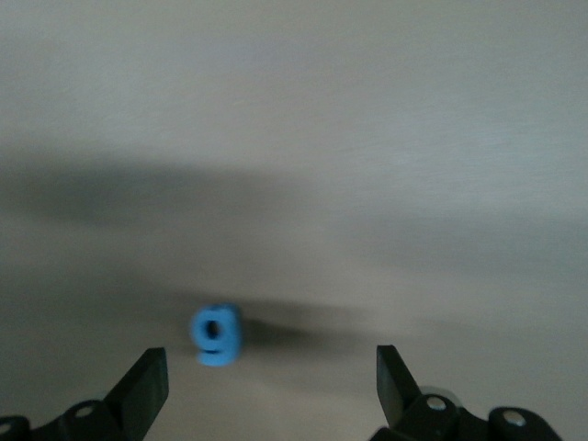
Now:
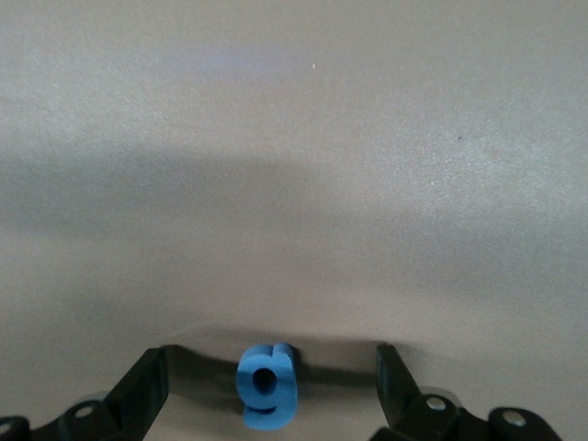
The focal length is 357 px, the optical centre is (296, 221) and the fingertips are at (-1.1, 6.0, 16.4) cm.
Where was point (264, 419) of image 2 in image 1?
[212, 358]
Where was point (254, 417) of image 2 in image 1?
[205, 356]
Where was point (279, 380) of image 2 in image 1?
[223, 329]
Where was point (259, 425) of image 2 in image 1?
[208, 362]
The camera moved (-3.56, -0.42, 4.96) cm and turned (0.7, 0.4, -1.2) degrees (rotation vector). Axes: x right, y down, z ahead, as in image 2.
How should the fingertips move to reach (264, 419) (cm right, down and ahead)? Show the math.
Match in image 1: (212, 358)
Lens distortion: small
Corrected for the turn = (212, 358) rotated by (-0.7, -0.4, 1.2) degrees = (206, 361)
Parallax in x = 206 − 264 = -58 px
Pixels from centre = 206 − 296 = -90 px
Depth = (focal length × move right − pixels from centre × move ahead) / parallax = (357 × (-3.56) − (-90) × 4.96) / (-58) = (-1270.92 − (-446.4)) / (-58) = -824.52 / (-58) = 14.2 cm
Right of the camera = (x − centre x) × depth / focal length = (264 − 296) × 14.2 / 357 = -1.3 cm
Down from the camera = (y − centre y) × depth / focal length = (419 − 221) × 14.2 / 357 = 7.9 cm
Offset = (right, down, depth) − fingertips = (-1.3, 7.9, 14.2) − (-1.1, 6.0, 16.4) = (-0.2, 1.9, -2.2) cm
Would closing now pinch that exact spot? maybe
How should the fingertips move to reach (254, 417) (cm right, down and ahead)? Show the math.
Match in image 1: (205, 356)
Lens distortion: small
Corrected for the turn = (205, 356) rotated by (-0.7, -0.4, 1.2) degrees = (199, 359)
Parallax in y = 359 − 417 = -58 px
Pixels from centre = 359 − 221 = 138 px
Depth = (focal length × move down − pixels from centre × move ahead) / parallax = (357 × (-0.42) − 138 × 4.96) / (-58) = (-149.94 − 684.48) / (-58) = -834.42 / (-58) = 14.4 cm
Right of the camera = (x − centre x) × depth / focal length = (254 − 296) × 14.4 / 357 = -1.7 cm
Down from the camera = (y − centre y) × depth / focal length = (417 − 221) × 14.4 / 357 = 7.9 cm
Offset = (right, down, depth) − fingertips = (-1.7, 7.9, 14.4) − (-1.1, 6.0, 16.4) = (-0.6, 1.9, -2.0) cm
Would closing now pinch that exact spot? maybe
